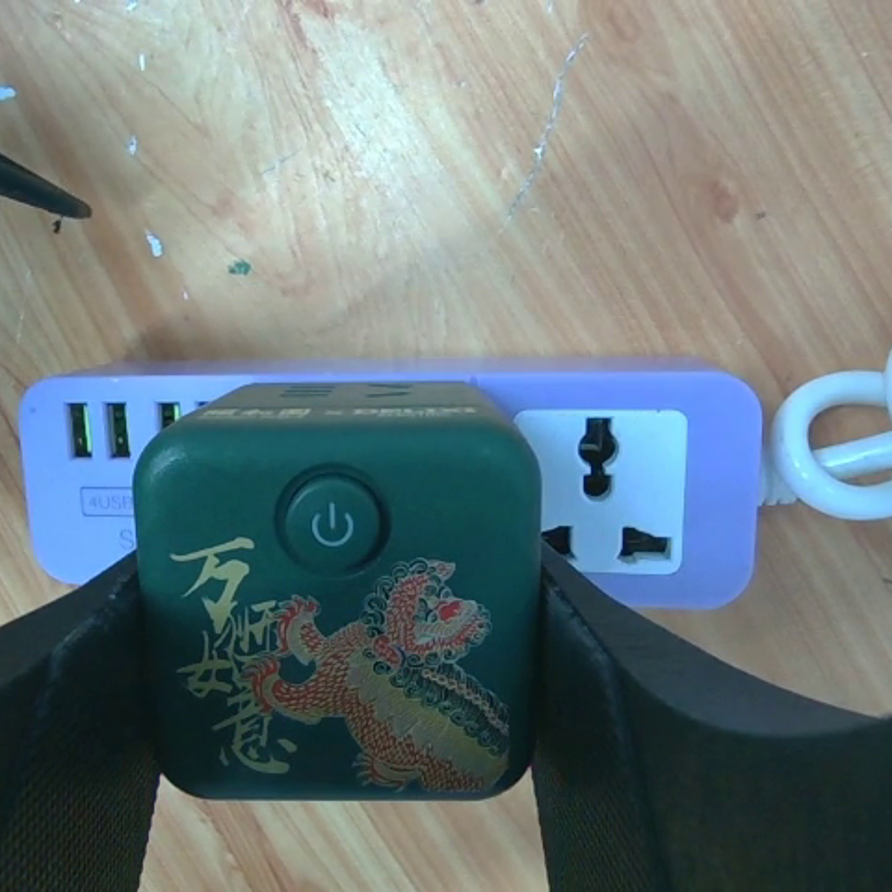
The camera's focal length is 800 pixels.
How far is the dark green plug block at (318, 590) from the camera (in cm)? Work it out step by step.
Physical span ≈ 5.3 cm
Edges: (144, 590), (537, 590)
Span in the image = 537 - 144 = 393 px
Depth = focal length * physical span / span in the image = 800 * 5.3 / 393 = 10.8 cm
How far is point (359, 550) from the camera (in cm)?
10.6
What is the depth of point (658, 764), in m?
0.069
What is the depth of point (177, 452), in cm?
10.7
